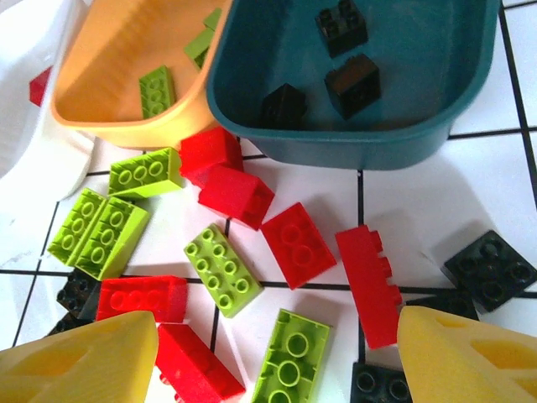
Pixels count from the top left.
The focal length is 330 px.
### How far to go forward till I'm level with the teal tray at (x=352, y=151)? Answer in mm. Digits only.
114

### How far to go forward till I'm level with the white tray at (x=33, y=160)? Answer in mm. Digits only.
189

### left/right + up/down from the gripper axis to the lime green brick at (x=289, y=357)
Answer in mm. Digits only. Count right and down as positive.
10, 92

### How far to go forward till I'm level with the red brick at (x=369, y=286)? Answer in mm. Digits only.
70

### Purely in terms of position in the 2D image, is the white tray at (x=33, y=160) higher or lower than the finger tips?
higher

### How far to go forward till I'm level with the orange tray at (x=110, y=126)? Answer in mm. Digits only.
174

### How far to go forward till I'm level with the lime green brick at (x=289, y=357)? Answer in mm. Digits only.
64

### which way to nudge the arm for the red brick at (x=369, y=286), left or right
right

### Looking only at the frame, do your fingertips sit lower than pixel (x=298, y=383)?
no

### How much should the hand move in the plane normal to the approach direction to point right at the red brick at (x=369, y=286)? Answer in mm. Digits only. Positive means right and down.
52, 45

